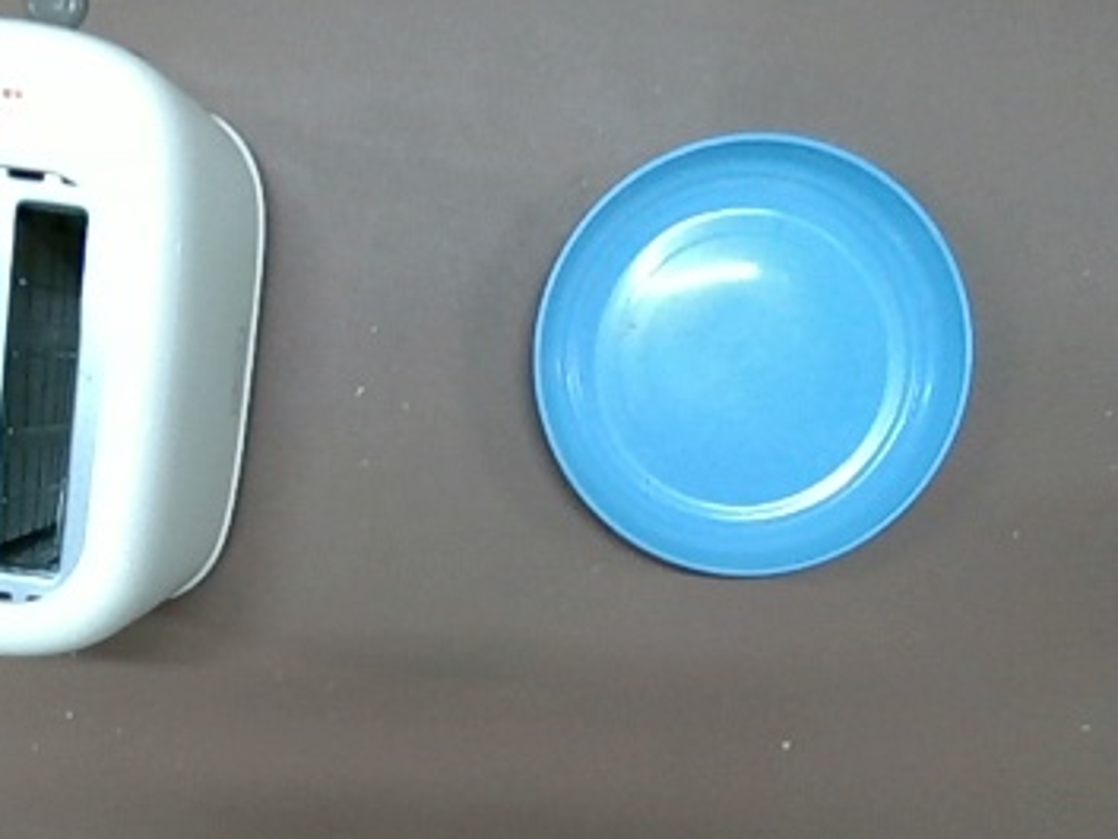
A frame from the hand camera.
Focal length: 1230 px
> From this photo, how wide is the blue plate? Tell me briefly.
Around 19.7 cm, I'd say.
> Find the distance between the blue plate located at (752, 353) and the white toaster located at (147, 340). Tell me briefly.
It's about 28.4 cm.
> which is deeper the blue plate or the white toaster
Tell me briefly.
The blue plate, by depth.
